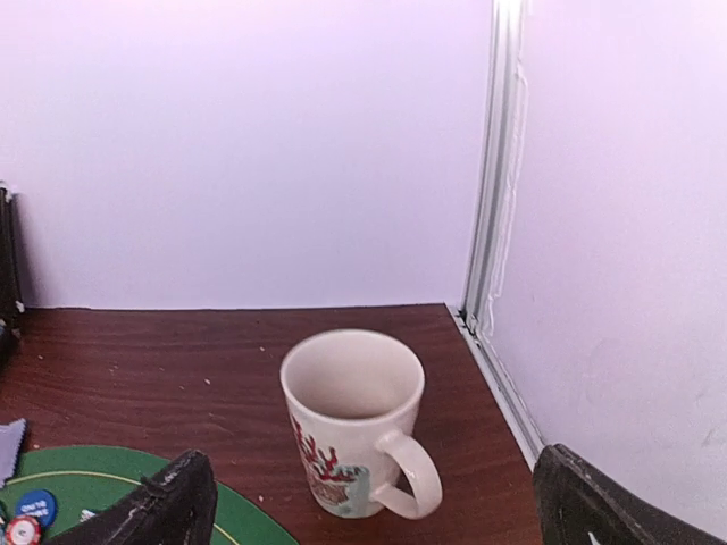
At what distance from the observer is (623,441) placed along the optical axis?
26.2 centimetres

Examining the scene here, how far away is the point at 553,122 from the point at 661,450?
0.35 metres

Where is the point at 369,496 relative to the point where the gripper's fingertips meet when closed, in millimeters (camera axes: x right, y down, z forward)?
(-1, 112, 157)

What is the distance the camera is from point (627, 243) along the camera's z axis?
276mm

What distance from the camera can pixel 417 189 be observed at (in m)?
0.52

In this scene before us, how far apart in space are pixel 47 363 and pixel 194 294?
10.01 inches

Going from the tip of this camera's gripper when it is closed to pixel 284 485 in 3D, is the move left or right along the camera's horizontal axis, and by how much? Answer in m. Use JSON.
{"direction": "left", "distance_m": 0.076}

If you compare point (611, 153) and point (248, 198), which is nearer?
point (611, 153)

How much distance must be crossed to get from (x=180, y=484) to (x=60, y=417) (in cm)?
40.8

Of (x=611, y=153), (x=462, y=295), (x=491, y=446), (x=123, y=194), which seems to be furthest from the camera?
(x=462, y=295)

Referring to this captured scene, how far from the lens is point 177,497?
2.88 inches

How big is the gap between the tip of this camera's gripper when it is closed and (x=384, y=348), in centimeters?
18.3

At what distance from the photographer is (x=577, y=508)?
2.71 inches

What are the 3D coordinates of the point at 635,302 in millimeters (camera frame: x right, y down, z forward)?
(222, 27, 266)

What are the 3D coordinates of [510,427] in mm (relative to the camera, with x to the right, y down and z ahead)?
(149, 165, 362)

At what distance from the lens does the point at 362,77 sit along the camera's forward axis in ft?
1.48

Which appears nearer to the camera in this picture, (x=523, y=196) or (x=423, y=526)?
(x=423, y=526)

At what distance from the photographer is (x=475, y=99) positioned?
18.70 inches

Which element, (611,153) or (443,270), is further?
(443,270)

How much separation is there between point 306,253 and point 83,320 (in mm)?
384

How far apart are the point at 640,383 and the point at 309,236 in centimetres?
43.7

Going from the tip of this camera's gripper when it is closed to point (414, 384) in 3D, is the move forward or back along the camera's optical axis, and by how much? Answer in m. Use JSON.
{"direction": "forward", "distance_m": 0.151}

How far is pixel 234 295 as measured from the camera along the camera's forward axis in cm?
55.5

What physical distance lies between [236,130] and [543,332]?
0.46 metres

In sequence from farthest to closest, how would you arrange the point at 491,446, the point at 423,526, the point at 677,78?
the point at 491,446 → the point at 423,526 → the point at 677,78

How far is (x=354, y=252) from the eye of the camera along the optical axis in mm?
550

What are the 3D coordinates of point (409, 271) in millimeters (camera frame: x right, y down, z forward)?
(61, 3, 573)
